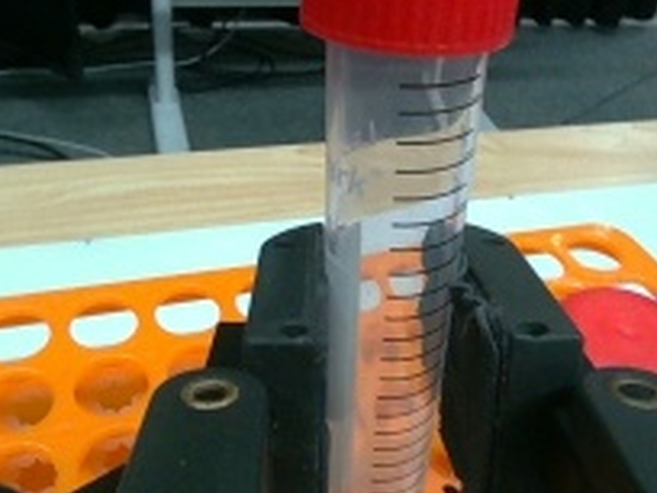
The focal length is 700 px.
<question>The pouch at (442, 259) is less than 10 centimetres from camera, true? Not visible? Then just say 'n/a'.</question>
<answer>n/a</answer>
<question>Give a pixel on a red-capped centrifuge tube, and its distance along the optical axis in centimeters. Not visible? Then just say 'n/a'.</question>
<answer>(400, 198), 7.6 centimetres</answer>
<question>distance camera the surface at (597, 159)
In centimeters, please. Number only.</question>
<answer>43.3</answer>
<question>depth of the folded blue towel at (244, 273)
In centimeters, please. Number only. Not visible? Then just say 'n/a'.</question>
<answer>n/a</answer>
